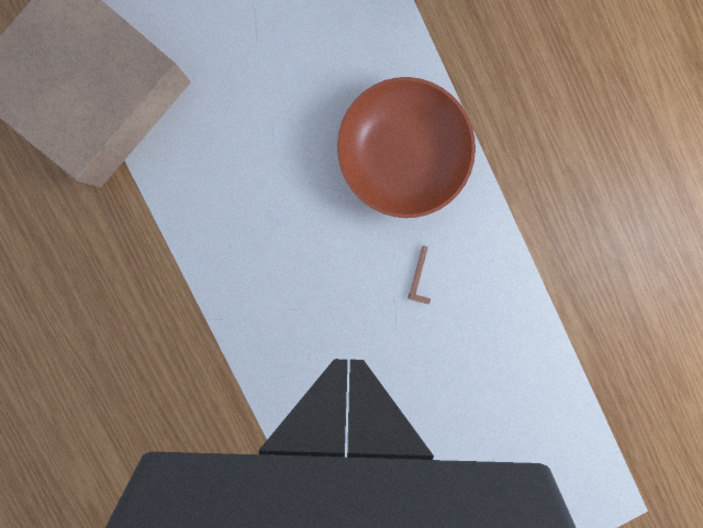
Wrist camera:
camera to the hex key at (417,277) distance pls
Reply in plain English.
The estimated depth of the hex key at (417,277) from the camera is 0.337 metres.
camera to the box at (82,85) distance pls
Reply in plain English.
The estimated depth of the box at (82,85) from the camera is 0.290 metres.
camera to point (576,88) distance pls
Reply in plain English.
The estimated depth of point (576,88) from the camera is 0.346 metres.
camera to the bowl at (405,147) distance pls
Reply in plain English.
The estimated depth of the bowl at (405,147) from the camera is 0.334 metres.
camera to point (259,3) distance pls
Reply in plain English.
The estimated depth of point (259,3) from the camera is 0.328 metres.
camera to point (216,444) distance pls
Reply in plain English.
The estimated depth of point (216,444) from the camera is 0.338 metres.
